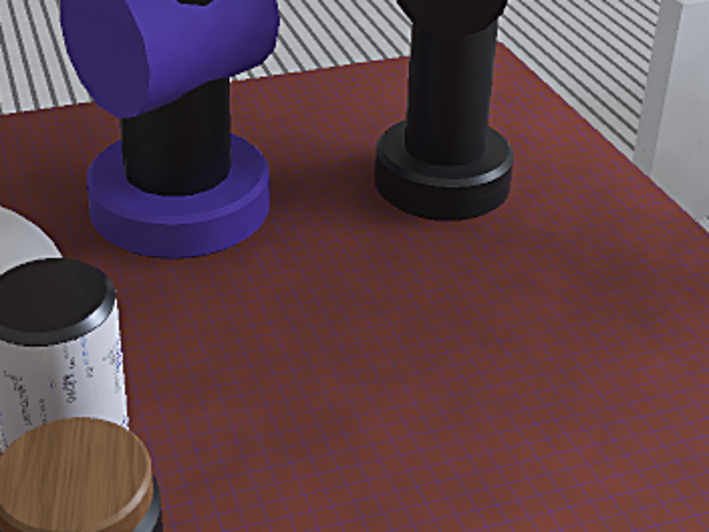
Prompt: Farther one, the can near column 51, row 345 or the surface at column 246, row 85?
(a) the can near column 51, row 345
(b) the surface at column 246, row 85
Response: b

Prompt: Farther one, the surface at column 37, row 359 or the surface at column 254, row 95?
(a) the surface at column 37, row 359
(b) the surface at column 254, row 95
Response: b

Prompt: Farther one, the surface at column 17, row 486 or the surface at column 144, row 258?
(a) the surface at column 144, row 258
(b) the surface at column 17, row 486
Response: a

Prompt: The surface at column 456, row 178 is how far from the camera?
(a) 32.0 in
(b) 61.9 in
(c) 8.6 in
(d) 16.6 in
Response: a

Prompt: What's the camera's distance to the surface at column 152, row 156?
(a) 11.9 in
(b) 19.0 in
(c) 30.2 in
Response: c

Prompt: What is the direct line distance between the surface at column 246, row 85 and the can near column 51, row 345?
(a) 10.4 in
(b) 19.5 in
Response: b

